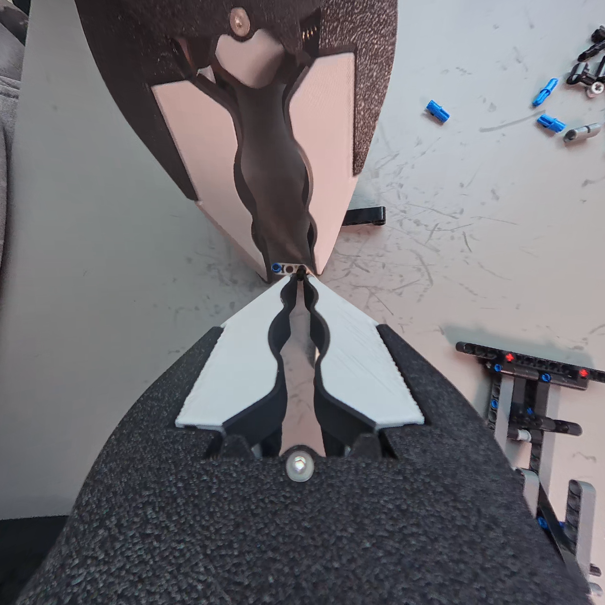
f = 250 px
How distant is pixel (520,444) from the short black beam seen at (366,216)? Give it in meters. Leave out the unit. 0.190
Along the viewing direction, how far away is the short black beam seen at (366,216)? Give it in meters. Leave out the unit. 0.156
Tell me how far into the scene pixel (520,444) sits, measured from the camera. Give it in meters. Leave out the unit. 0.177
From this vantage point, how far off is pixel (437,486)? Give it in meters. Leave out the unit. 0.049
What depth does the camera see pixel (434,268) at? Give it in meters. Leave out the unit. 0.171
